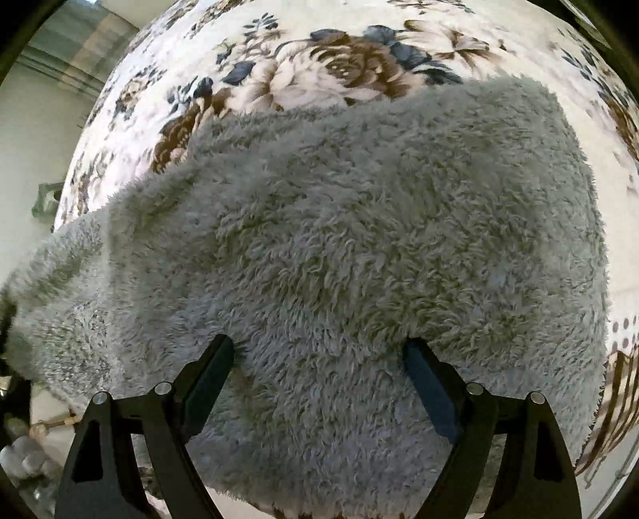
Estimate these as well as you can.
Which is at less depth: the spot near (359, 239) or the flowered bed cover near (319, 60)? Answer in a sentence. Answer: The spot near (359, 239) is nearer.
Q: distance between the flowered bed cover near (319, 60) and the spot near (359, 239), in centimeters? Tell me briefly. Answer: Looks like 21.6 cm.
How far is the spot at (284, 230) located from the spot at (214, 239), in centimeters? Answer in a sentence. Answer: I'd say 4.4 cm.
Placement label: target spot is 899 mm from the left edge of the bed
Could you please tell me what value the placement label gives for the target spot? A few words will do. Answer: 899 mm
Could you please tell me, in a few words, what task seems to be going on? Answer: Handling or folding fluffy fabric
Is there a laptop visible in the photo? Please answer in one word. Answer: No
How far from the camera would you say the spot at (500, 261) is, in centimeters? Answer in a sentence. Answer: It's 10.5 cm away.
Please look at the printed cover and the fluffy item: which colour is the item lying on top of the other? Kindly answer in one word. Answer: Grey
